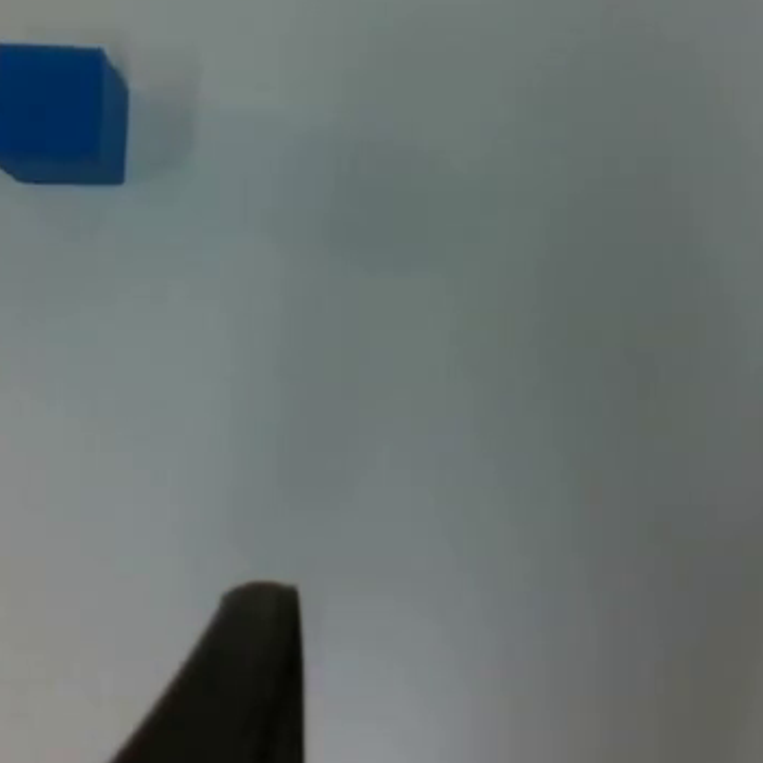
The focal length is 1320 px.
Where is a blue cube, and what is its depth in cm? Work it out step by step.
Location: (57, 116)
Opposite edges: (55, 182), (61, 45)
Size in the image = sqrt((61 - 55)^2 + (182 - 45)^2) = 137 px
True size ≈ 3.8 cm
Depth = focal length * true size / size in the image = 1320 * 3.8 / 137 = 36.6 cm
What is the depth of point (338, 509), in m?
0.366
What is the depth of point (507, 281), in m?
0.374
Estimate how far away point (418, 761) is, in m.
0.354
